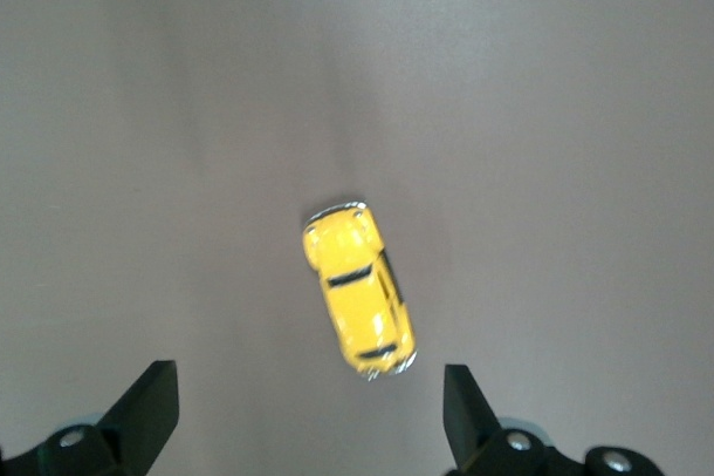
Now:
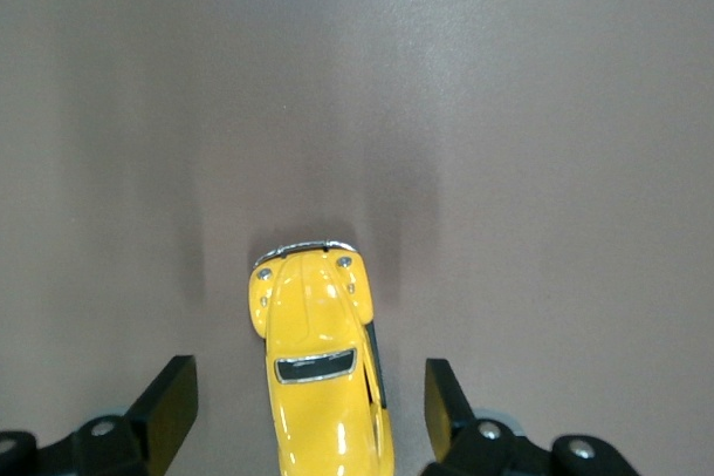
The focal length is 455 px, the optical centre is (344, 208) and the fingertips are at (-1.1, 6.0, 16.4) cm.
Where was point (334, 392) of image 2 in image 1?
[362, 290]
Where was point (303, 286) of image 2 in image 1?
[335, 234]
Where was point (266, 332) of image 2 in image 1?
[316, 265]
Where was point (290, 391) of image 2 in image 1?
[336, 294]
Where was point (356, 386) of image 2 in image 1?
[374, 285]
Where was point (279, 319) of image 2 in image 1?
[323, 255]
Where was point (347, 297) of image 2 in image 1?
[362, 236]
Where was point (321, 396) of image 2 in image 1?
[354, 294]
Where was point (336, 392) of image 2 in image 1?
[363, 290]
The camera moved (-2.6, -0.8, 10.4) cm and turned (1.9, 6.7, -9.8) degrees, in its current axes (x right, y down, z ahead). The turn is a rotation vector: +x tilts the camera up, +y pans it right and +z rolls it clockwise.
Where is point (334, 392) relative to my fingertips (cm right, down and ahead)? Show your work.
Match in image 1: (362, 290)
Lens distortion: small
With the camera's turn undone = (362, 290) rotated by (-1.9, -6.7, 9.8) degrees = (293, 303)
Parallax in y = 303 - 392 = -89 px
Pixels from centre = 303 - 208 = 95 px
Depth = (focal length × move down - pixels from centre × move ahead) / parallax = (455 × (-0.8) - 95 × 10.4) / (-89) = (-364 - 988) / (-89) = -1352 / (-89) = 15.2 cm
Right of the camera = (x - centre x) × depth / focal length = (334 - 344) × 15.2 / 455 = -0.3 cm
Down from the camera = (y - centre y) × depth / focal length = (392 - 208) × 15.2 / 455 = 6.1 cm
From the fingertips = (right, down, depth) - fingertips = (-0.3, 6.1, 15.2) - (-1.1, 6.0, 16.4) = (0.8, 0.1, -1.2) cm
Would closing now pinch that exact spot? yes
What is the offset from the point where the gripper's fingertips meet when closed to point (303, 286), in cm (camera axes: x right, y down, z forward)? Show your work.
Match in image 1: (335, 234)
Lens distortion: small
With the camera's turn undone = (335, 234) rotated by (-1.9, -6.7, 9.8) degrees = (276, 243)
Parallax in y = 243 - 286 = -43 px
Pixels from centre = 243 - 208 = 35 px
Depth = (focal length × move down - pixels from centre × move ahead) / parallax = (455 × (-0.8) - 35 × 10.4) / (-43) = (-364 - 364) / (-43) = -728 / (-43) = 16.9 cm
Right of the camera = (x - centre x) × depth / focal length = (303 - 344) × 16.9 / 455 = -1.5 cm
Down from the camera = (y - centre y) × depth / focal length = (286 - 208) × 16.9 / 455 = 2.9 cm
From the fingertips = (right, down, depth) - fingertips = (-1.5, 2.9, 16.9) - (-1.1, 6.0, 16.4) = (-0.4, -3.1, 0.5) cm
Would closing now pinch that exact spot? no
